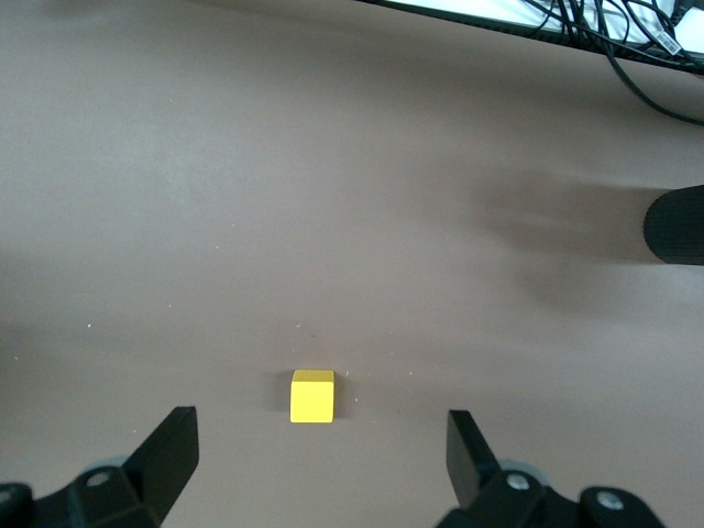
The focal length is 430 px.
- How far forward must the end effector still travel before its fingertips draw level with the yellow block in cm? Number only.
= 31.6
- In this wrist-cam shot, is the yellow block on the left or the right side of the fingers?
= left
